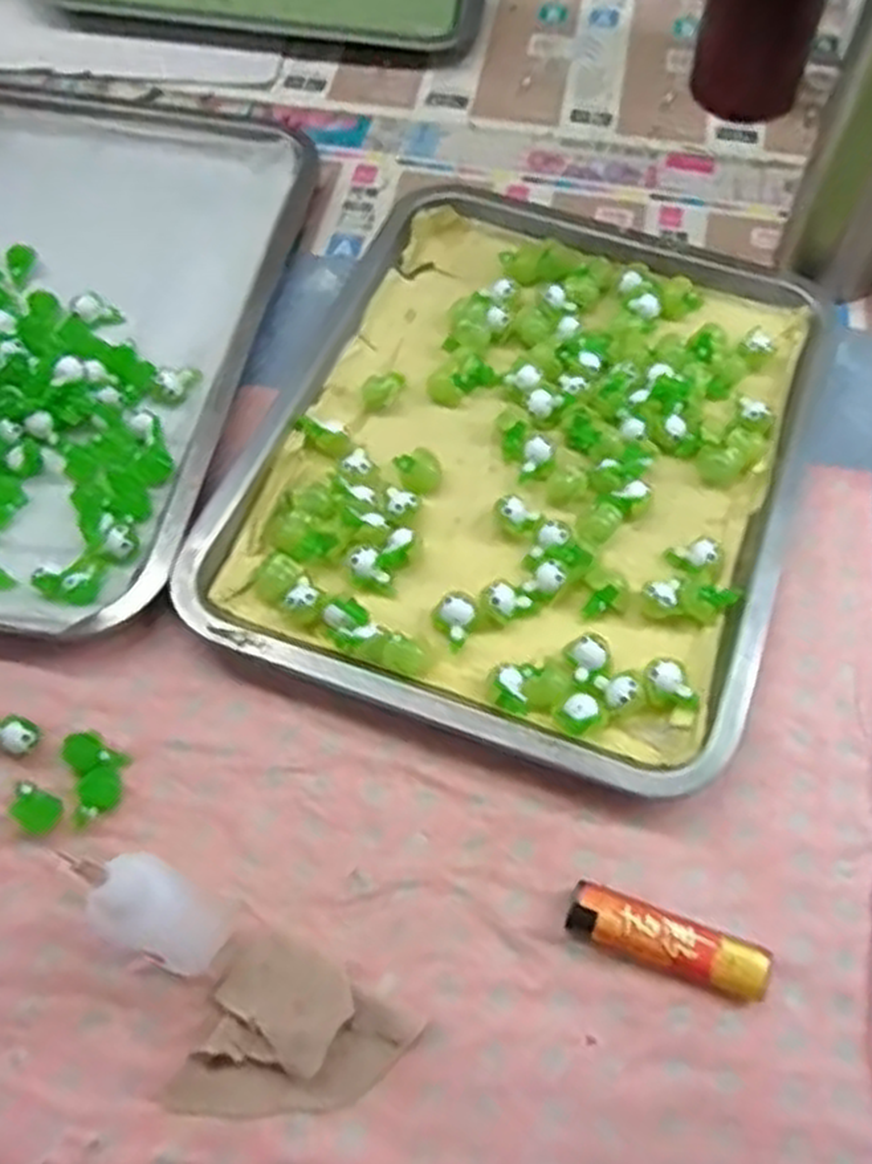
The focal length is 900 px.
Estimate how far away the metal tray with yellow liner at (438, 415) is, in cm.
45.9
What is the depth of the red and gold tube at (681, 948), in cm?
35.5
